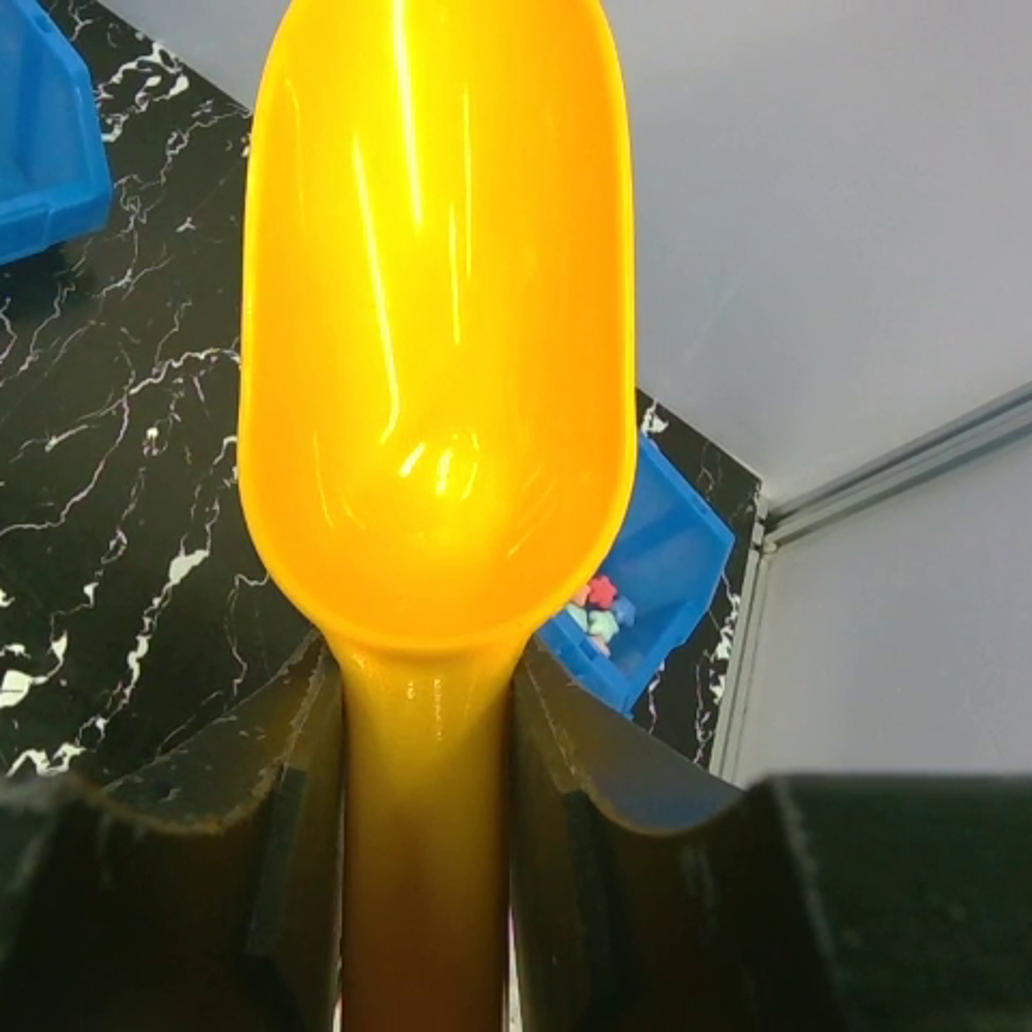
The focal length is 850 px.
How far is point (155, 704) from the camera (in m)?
0.45
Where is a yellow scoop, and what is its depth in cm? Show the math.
Location: (435, 435)
Edge pixels: (246, 515), (622, 515)
Size in the image = 622 − 246 = 376 px
Physical size ≈ 5.0 cm
Depth = focal length × physical size / size in the image = 850 × 5.0 / 376 = 11.3 cm
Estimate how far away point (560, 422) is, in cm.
11.5
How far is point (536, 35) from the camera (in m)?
0.12
